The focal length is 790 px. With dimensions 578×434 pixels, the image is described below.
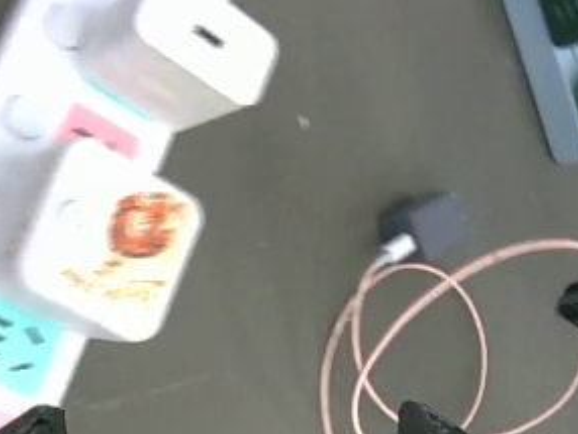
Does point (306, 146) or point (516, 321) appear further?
point (516, 321)

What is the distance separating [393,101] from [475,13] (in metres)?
0.092

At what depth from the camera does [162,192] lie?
27.4 centimetres

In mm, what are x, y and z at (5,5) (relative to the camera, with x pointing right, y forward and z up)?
(-121, 339, 90)

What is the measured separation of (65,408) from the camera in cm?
33.4

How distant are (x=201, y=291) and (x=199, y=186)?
5.1 centimetres

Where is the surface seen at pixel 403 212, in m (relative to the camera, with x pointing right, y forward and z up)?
(0.061, 0.436, 0.001)

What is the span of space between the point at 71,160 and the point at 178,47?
0.060 meters

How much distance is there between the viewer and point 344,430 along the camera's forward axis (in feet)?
1.380

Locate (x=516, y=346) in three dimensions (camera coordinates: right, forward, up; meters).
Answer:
(0.143, 0.504, -0.082)

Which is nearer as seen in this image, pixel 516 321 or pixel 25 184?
pixel 25 184

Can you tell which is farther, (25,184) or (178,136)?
(178,136)

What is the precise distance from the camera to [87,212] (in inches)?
10.07

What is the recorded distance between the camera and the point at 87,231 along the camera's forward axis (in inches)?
10.06

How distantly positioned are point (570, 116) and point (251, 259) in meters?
0.241

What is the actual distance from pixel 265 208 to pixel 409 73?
0.129m

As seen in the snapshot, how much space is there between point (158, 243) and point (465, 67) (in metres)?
0.289

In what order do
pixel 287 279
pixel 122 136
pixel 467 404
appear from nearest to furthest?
pixel 122 136 → pixel 287 279 → pixel 467 404

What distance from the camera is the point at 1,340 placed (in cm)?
29.3

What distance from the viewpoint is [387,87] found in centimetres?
46.0

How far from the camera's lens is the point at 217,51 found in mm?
297

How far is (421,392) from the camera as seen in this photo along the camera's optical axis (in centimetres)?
45.5

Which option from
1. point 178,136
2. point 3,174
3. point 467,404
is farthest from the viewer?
point 467,404
